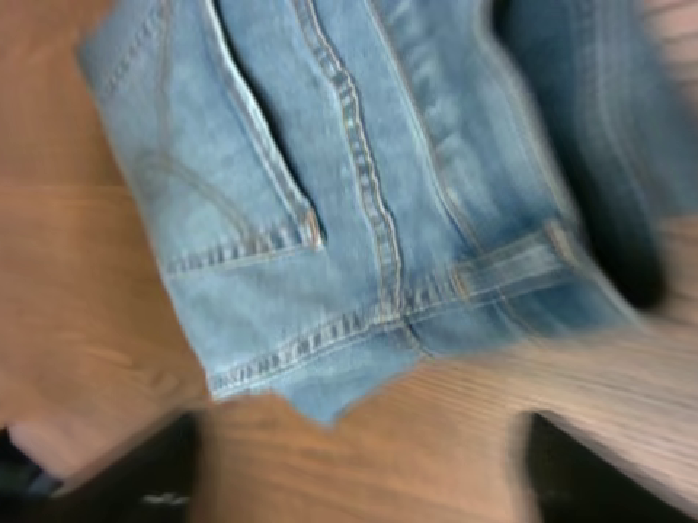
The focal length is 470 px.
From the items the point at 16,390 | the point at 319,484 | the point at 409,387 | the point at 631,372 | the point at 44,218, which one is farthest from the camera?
the point at 16,390

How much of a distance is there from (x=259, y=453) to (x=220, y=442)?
0.047m

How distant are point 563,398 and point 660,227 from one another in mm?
84

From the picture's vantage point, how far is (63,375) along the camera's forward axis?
562 millimetres

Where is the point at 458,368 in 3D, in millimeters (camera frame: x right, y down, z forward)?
(54, 53, 231)

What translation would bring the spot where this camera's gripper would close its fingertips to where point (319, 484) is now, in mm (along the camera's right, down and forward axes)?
(-22, 117, 226)

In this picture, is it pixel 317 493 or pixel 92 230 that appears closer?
pixel 317 493

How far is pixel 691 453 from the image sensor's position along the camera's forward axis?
17.8 centimetres

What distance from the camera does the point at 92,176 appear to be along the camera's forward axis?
402mm

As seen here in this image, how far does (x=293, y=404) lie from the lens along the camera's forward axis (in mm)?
313

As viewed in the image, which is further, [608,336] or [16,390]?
[16,390]

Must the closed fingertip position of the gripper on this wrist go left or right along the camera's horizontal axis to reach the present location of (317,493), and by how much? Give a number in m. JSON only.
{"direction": "left", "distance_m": 0.023}

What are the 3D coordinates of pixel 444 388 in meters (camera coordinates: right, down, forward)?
(0.049, 0.065, 0.240)

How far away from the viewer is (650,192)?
0.165 metres

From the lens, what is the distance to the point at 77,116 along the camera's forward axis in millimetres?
393

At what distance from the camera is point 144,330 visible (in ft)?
1.356

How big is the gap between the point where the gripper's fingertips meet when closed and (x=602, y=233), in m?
0.130

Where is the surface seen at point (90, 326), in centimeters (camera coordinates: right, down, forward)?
(-25.8, 6.5, 47.8)

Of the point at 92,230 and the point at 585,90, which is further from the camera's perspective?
the point at 92,230

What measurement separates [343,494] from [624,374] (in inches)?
7.85

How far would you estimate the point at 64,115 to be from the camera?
0.404 m

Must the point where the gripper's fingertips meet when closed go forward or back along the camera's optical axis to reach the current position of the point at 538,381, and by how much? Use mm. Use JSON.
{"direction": "forward", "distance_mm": 113}

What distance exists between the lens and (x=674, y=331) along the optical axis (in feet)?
0.561

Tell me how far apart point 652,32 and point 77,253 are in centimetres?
47.5

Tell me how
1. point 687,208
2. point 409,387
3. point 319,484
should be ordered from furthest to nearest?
point 319,484 > point 409,387 > point 687,208

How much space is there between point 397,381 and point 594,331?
10.7 centimetres

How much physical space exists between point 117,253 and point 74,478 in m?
0.409
